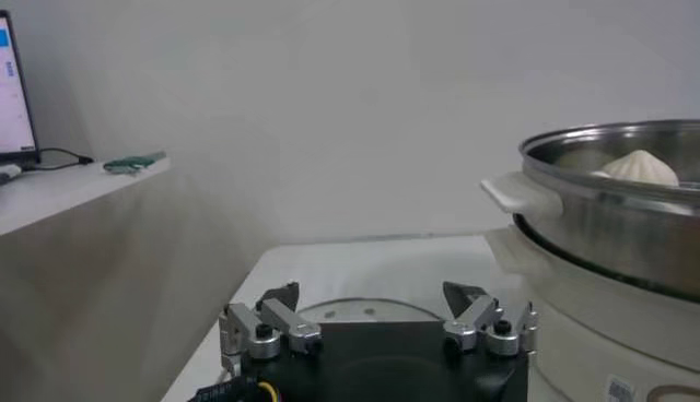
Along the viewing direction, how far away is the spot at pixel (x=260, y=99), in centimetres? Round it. 65
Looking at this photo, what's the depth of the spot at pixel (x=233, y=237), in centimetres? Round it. 74
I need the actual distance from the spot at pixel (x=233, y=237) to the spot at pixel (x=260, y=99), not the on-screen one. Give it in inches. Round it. 11
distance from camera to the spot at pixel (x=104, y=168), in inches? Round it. 20
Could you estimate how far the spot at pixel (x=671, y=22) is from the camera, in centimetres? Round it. 55
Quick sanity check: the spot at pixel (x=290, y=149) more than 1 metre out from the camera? No.
